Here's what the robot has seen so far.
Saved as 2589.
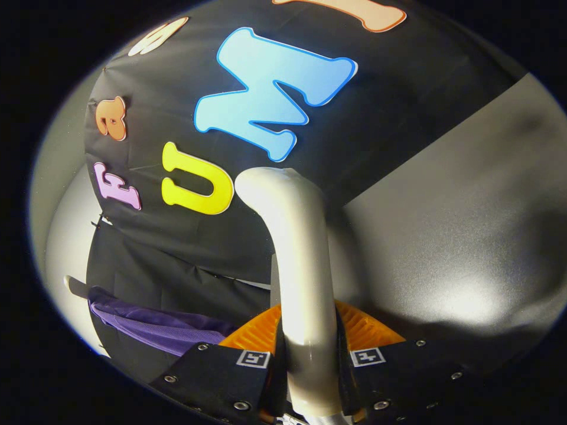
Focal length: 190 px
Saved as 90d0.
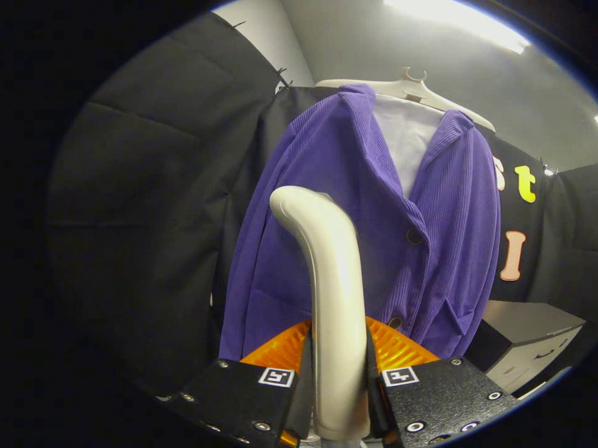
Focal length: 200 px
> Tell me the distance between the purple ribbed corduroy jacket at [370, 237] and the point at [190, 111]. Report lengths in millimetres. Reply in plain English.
I get 742 mm.
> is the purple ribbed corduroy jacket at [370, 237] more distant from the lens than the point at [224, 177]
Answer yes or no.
No.
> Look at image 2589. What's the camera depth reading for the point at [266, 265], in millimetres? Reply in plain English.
It's roughly 923 mm from the lens.
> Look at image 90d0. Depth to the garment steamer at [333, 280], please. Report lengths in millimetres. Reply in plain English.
The garment steamer at [333, 280] sits about 111 mm away.
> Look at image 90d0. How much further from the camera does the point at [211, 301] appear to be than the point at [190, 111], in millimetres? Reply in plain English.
Looks like 233 mm.
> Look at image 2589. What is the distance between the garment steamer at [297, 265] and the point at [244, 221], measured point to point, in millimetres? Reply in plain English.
That's roughly 635 mm.
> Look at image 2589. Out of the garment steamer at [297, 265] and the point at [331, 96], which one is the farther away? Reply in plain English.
The point at [331, 96], I'd say.
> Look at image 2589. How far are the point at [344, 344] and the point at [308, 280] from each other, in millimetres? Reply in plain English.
Somewhere around 48 mm.
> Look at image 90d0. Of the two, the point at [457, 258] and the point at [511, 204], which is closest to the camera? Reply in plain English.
The point at [457, 258] is closer.
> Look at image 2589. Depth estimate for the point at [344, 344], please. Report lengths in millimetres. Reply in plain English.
Roughly 74 mm.
